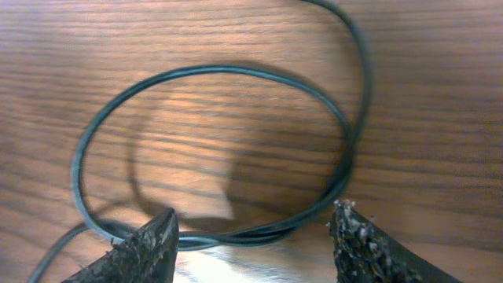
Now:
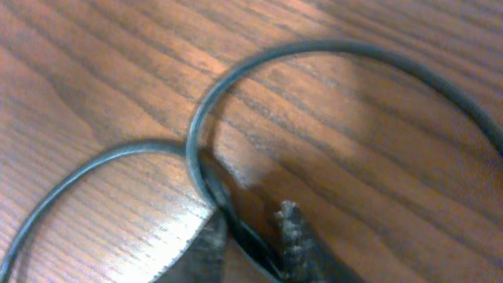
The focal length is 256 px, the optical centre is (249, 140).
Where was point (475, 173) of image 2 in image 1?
[231, 210]
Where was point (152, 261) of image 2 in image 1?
out of view
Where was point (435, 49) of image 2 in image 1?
[187, 138]
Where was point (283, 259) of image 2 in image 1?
on the gripper
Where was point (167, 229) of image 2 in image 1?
out of view
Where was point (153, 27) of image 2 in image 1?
[24, 182]
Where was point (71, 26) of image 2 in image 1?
out of view
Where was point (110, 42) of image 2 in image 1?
out of view
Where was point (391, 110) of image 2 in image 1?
[172, 186]
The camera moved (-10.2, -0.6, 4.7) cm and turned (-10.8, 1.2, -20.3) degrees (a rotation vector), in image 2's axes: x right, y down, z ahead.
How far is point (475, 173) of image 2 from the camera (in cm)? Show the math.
Match in image 1: (231, 210)
Lens distortion: small
With the camera's turn undone = (231, 210) rotated by (10.8, -1.2, 20.3) degrees = (212, 150)
Shift in x = 212 - 475 = -263 px
Pixels from centre = 212 - 249 = -37 px
Depth = (focal length * move right - pixels from centre * move ahead) / shift = (256 * (-10.2) - (-37) * 4.7) / (-263) = (-2611.2 - (-173.9)) / (-263) = -2437.3 / (-263) = 9.3 cm
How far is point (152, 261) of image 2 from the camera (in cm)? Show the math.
Match in image 1: out of view, so can't triangulate
Depth: about 10.2 cm
